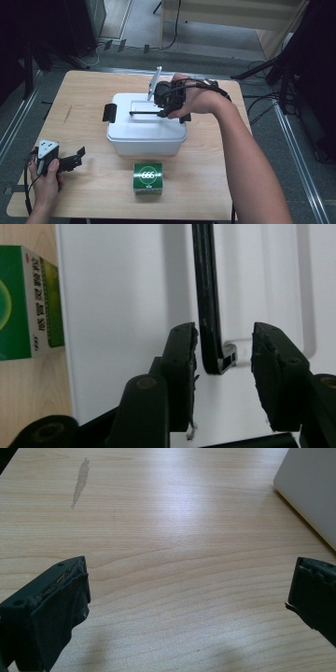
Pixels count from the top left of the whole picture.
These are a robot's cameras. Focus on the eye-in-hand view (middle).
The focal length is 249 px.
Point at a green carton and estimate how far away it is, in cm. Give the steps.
Location: (4, 304)
Edge pixels: (13, 246), (13, 359)
Apparent size = 359 - 246 = 113 px
Actual size: about 8.3 cm
Depth = focal length * actual size / apparent size = 249 * 8.3 / 113 = 18.3 cm
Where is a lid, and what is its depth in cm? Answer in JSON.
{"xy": [117, 289], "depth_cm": 13.6}
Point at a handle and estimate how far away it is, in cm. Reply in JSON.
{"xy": [208, 296], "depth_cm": 10.1}
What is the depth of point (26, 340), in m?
0.183
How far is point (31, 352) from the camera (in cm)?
18.4
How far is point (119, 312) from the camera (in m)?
0.136
